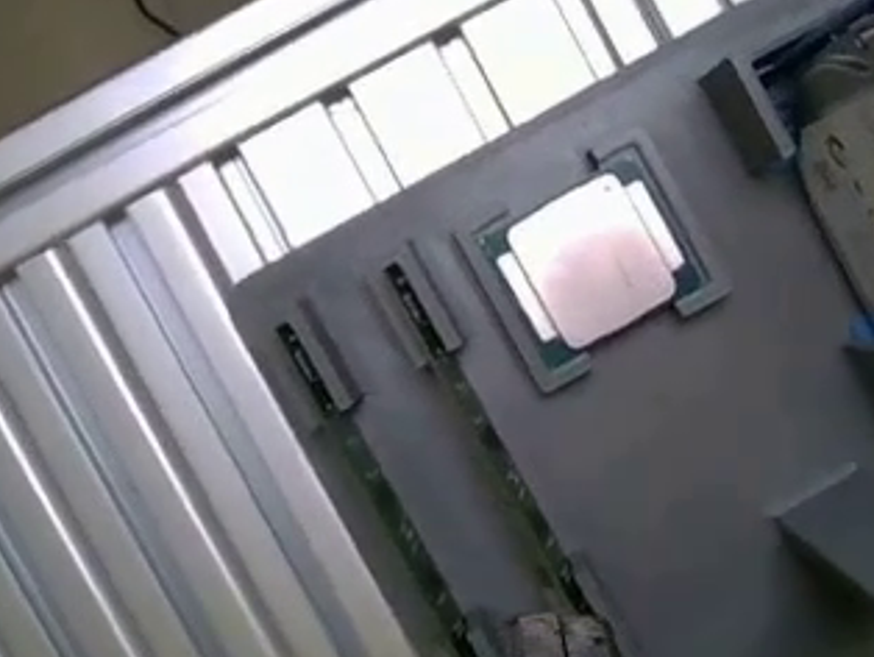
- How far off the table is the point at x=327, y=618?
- Approximately 0 mm
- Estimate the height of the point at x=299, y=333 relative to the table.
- Approximately 30 mm
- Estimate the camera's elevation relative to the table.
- Approximately 344 mm
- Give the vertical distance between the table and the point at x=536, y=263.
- Approximately 22 mm
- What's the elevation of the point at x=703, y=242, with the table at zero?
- Approximately 18 mm
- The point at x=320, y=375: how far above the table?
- Approximately 29 mm
